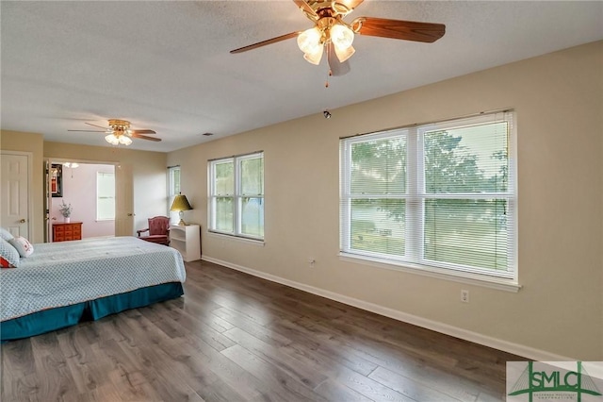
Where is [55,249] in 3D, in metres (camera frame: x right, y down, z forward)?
(-3.18, 0.63, 3.71)

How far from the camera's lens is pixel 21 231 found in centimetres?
466

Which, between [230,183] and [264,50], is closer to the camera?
[264,50]

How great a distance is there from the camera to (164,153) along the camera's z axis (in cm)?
707

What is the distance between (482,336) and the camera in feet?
8.44

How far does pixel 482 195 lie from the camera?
8.61 ft

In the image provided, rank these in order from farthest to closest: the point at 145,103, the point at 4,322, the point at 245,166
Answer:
the point at 245,166
the point at 145,103
the point at 4,322

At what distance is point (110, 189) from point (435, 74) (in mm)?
8920

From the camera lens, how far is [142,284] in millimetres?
3471

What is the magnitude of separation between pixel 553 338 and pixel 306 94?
10.2 feet

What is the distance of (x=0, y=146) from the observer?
4.48 m

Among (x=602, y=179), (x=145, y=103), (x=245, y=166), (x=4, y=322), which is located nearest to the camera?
(x=602, y=179)

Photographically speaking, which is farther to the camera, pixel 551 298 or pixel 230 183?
pixel 230 183

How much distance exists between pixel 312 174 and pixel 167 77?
205cm

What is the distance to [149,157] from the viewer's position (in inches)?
268

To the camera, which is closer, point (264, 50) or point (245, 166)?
point (264, 50)

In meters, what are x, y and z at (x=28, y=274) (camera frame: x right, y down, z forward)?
(-2.63, 0.70, 2.76)

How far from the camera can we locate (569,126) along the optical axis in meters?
2.21

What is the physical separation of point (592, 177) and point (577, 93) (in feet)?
2.12

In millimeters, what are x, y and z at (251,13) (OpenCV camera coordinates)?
(-307, -1138, 1747)

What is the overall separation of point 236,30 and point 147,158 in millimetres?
5804

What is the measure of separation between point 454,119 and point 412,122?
15.7 inches

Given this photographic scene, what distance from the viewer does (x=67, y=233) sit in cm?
716
